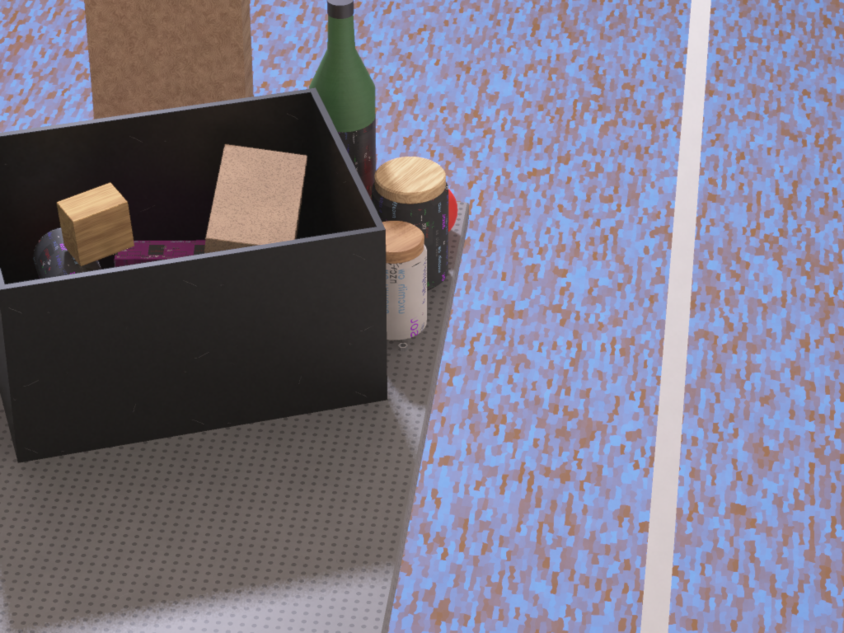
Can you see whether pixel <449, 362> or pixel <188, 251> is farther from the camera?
Pixel <449, 362>
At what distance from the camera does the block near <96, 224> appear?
About 2.76 meters
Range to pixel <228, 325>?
About 2.72 meters
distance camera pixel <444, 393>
About 4.38 meters
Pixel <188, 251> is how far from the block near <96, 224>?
About 0.17 meters
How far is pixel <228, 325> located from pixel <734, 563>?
About 1.52 meters
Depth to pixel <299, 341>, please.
About 2.76 meters
